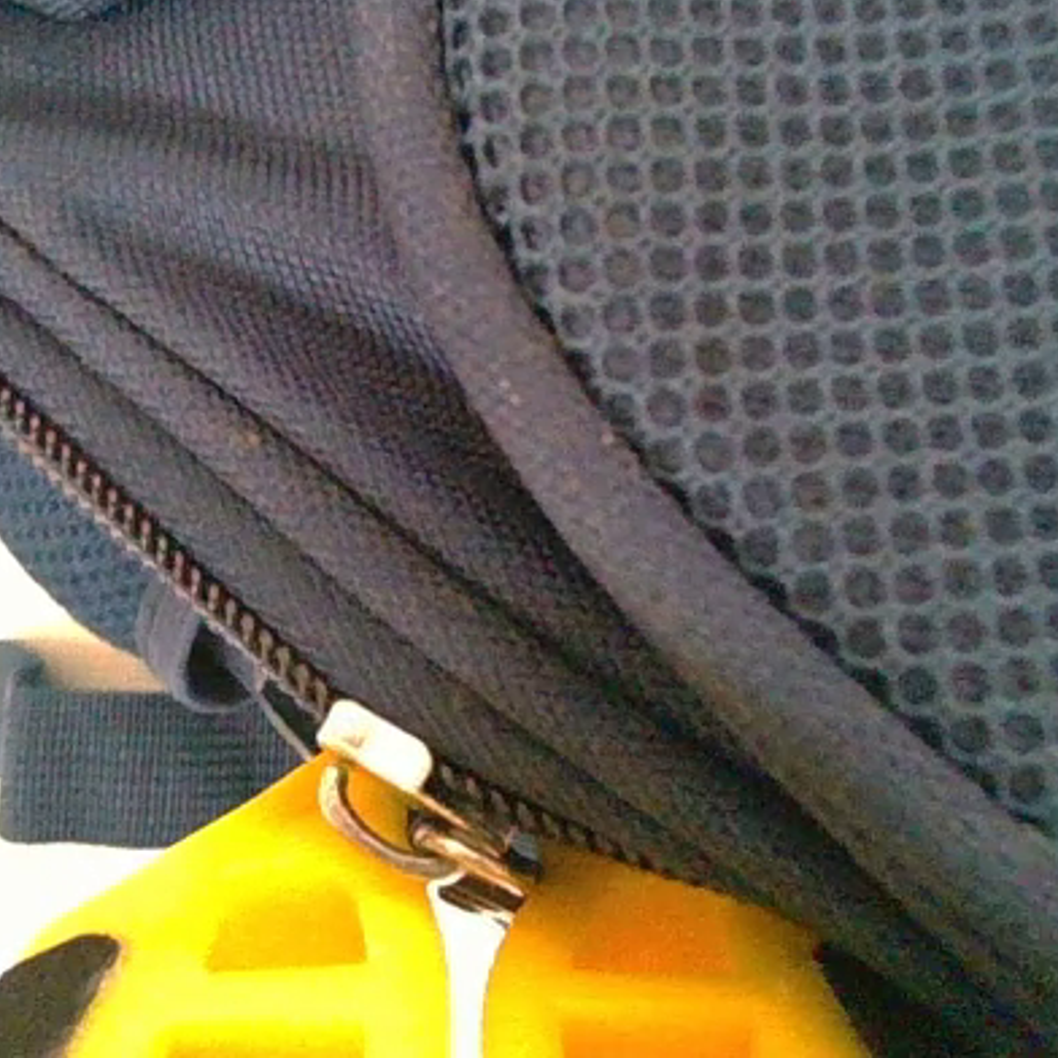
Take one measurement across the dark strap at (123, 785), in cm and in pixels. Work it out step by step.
Actual size ≈ 2.6 cm
Opposite edges: (108, 844), (148, 695)
Size in pixels = sqrt((148 - 108)^2 + (844 - 695)^2) = 154 px
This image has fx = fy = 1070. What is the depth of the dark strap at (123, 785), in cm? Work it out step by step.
Distance = focal length * actual size / size in pixels = 1070 * 2.6 / 154 = 18.1 cm
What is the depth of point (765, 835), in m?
0.070
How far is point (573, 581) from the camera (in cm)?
7.8
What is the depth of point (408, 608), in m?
0.081
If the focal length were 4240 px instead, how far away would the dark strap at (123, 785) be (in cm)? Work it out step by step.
Distance = focal length * actual size / size in pixels = 4240 * 2.6 / 154 = 71.6 cm
